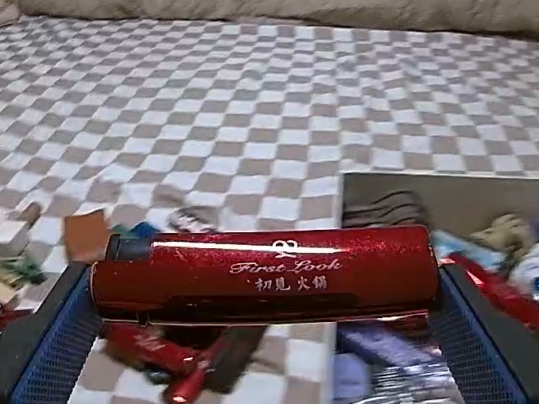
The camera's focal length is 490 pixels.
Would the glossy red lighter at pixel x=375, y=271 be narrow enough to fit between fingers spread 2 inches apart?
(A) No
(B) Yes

(B) Yes

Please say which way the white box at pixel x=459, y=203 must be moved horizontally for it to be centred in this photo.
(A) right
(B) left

(B) left

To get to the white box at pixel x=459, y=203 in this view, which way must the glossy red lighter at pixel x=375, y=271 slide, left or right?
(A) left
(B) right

(B) right

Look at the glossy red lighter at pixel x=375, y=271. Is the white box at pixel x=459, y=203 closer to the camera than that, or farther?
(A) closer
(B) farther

(B) farther

